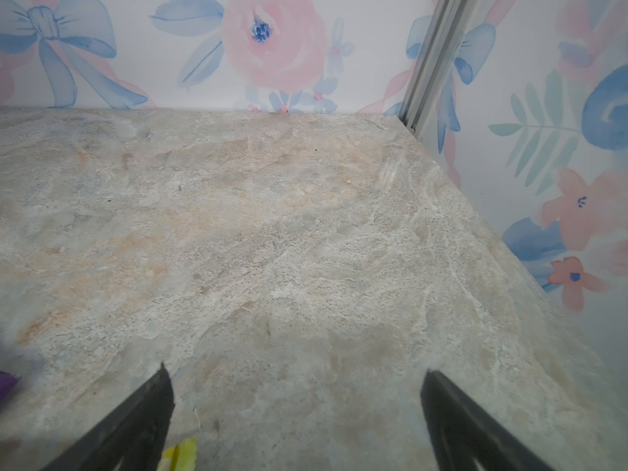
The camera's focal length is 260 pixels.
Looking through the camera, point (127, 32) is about 316 mm away.
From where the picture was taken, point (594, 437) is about 168 mm away.
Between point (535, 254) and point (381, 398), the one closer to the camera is point (381, 398).
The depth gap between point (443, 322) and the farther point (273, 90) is 199 mm.
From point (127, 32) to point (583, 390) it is 545 mm.
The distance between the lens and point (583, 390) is 186 mm.
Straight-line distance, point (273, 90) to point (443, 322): 371 mm.
